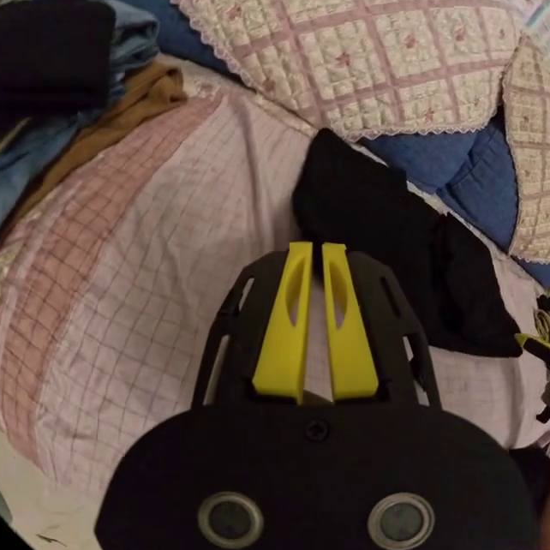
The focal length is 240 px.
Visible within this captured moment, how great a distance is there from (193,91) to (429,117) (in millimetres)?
626

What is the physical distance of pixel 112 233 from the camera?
262 mm

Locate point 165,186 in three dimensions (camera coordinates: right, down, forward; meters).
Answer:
(-0.161, -0.121, 0.318)

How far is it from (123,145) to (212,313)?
29.9 centimetres

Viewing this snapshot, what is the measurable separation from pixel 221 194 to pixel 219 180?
0.095 ft

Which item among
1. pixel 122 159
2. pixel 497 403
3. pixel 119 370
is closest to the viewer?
pixel 119 370

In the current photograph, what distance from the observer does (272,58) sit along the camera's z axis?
43.5cm

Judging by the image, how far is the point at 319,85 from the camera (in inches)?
18.49

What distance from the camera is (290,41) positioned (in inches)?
15.68

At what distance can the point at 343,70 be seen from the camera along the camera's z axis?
0.43 m

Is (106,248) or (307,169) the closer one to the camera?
(106,248)

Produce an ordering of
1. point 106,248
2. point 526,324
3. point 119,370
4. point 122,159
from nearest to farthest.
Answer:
point 119,370 < point 106,248 < point 122,159 < point 526,324

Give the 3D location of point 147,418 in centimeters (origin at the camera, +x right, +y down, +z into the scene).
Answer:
(-13.0, 14.2, 20.3)

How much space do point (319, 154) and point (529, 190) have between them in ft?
2.91

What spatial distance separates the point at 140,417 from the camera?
0.659ft

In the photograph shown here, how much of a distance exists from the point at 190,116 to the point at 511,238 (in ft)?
4.10

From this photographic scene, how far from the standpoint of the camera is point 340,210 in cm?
41.7

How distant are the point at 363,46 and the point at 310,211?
46.1 centimetres

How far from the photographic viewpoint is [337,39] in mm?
382

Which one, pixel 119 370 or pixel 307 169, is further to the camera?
pixel 307 169

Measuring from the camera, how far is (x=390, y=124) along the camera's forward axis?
505 millimetres

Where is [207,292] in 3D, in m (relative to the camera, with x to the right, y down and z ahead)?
(-0.079, 0.021, 0.282)

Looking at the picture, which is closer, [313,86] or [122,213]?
[122,213]
